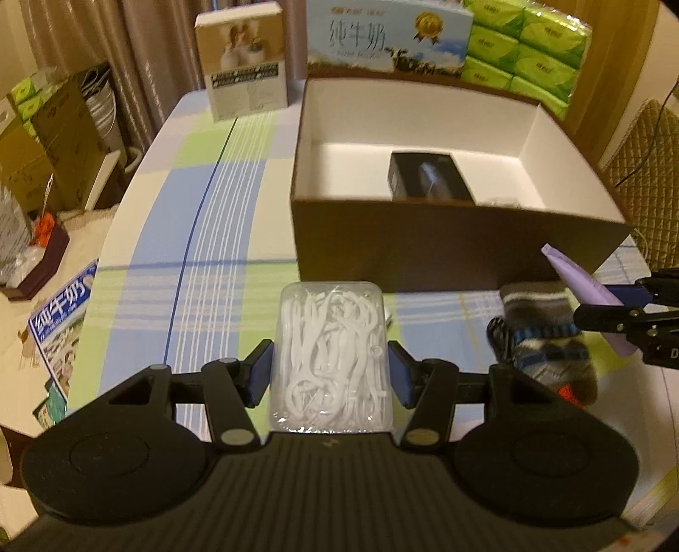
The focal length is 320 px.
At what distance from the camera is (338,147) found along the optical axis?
0.417 metres

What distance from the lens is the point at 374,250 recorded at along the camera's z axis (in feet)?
0.790

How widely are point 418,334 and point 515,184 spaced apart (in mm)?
286

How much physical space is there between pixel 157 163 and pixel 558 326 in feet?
1.819

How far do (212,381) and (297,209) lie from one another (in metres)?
0.141

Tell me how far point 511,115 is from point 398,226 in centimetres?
31.7

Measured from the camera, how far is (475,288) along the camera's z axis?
291mm

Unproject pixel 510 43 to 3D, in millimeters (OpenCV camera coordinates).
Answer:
(347, -436, 417)

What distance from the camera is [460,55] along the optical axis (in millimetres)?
401

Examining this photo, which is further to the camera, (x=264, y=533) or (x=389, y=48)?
(x=389, y=48)

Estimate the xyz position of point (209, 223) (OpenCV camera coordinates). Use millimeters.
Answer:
(-139, -54, 344)

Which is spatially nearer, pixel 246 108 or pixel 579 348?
pixel 579 348

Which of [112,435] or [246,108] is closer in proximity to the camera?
[112,435]

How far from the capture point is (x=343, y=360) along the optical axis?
0.456ft

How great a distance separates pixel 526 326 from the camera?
0.253 m

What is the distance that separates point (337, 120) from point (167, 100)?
49.55 inches

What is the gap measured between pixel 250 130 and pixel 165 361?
36.0 centimetres

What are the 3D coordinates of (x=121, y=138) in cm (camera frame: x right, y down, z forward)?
(-100.5, -63.4, 118.5)

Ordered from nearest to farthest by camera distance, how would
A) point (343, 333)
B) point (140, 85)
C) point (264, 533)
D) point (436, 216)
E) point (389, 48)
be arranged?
point (264, 533) → point (343, 333) → point (436, 216) → point (389, 48) → point (140, 85)

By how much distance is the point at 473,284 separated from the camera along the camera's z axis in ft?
0.934

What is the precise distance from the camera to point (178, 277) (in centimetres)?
30.3

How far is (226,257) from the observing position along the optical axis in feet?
1.040

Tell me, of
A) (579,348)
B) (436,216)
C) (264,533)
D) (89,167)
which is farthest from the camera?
(89,167)
